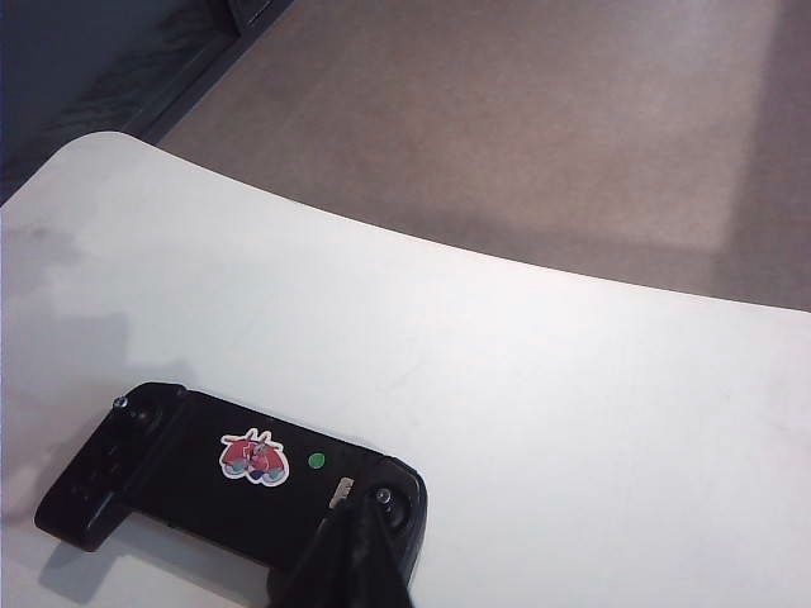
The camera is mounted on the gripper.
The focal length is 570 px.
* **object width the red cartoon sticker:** 0.04 meters.
